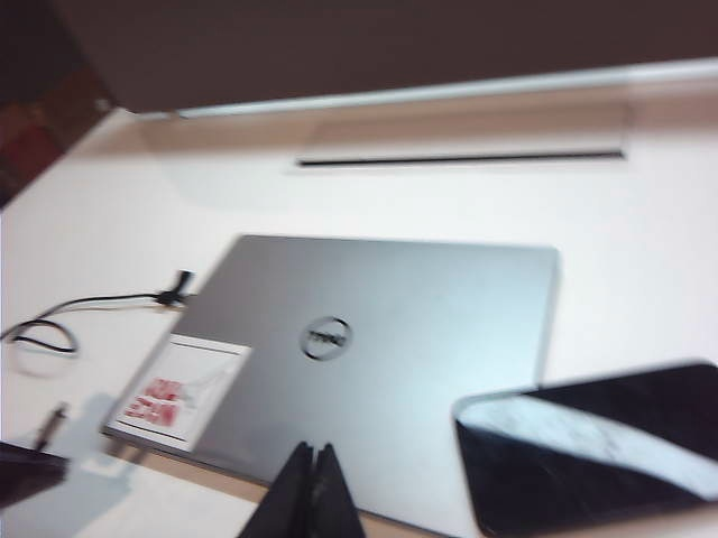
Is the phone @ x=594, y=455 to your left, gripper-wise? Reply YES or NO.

NO

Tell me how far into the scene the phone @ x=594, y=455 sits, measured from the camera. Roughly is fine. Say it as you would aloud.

Twenty-nine centimetres

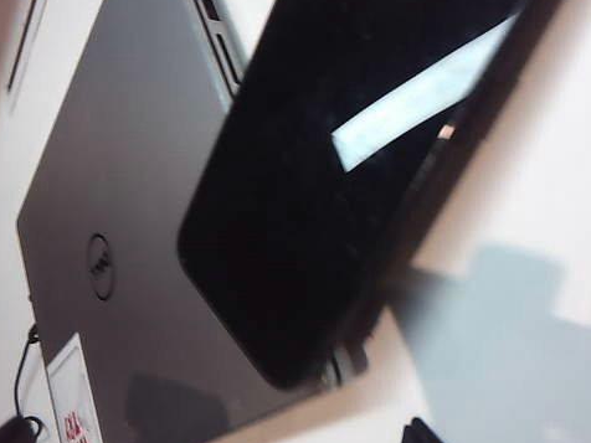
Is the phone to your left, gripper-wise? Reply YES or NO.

NO

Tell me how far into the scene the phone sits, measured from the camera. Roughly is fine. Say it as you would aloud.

Sixteen centimetres

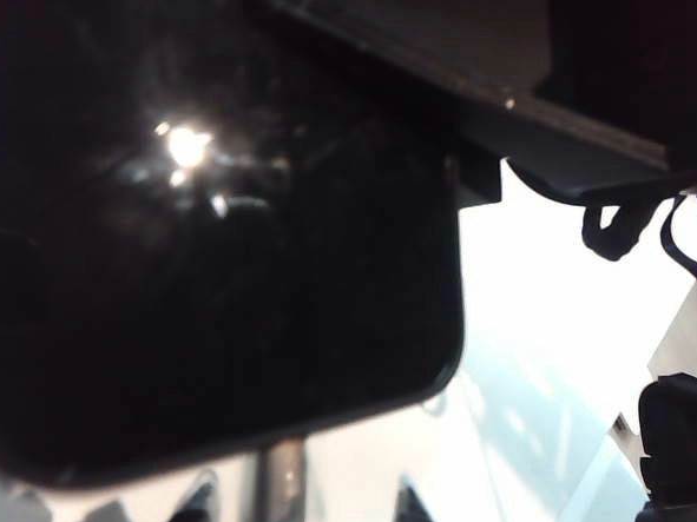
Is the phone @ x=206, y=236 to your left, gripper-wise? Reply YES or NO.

YES

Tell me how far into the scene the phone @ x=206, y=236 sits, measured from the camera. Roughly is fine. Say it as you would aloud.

Seven centimetres

